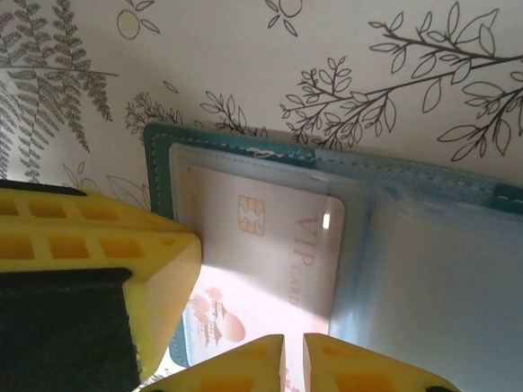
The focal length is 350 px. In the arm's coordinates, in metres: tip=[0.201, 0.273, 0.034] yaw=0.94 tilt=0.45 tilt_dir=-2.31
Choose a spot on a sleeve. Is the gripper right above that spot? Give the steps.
Sleeve: pixel (270, 243)
Where the gripper would land: (315, 315)
Error right in the image ≈ -0.015 m
Error up in the image ≈ 0.022 m
Image right, in the arm's axes = (cos(yaw), sin(yaw)) = (cos(0.94), sin(0.94)) = (0.590, 0.808)
Image up, in the arm's axes = (-sin(yaw), cos(yaw)) = (-0.808, 0.590)
Move = error right × image right + error up × image up = -0.015 × (0.590, 0.808) + 0.022 × (-0.808, 0.590) = (-0.027, 0.001) m
New position = tip + move = (0.201, 0.273) + (-0.027, 0.001) = (0.174, 0.274) m
Length of the move = √((-0.027)² + 0.001²) = 0.027 m
Lined up (within 0.02 m)? 0.027 ≥ 0.02, so no
